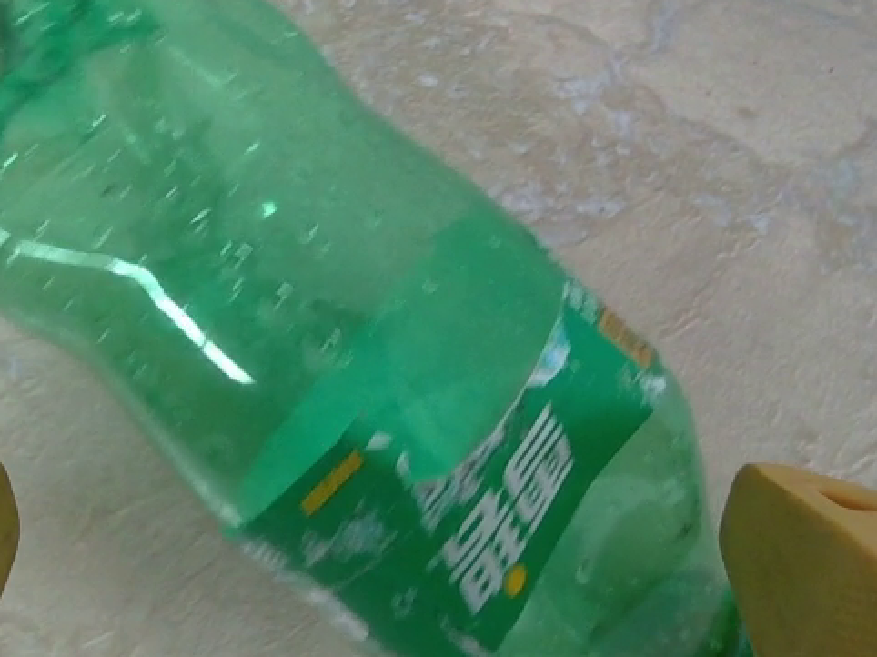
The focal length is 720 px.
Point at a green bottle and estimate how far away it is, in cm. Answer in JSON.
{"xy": [410, 414], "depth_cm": 8.3}
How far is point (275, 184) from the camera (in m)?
0.090
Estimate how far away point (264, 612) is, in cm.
12.4
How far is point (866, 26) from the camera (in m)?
0.185
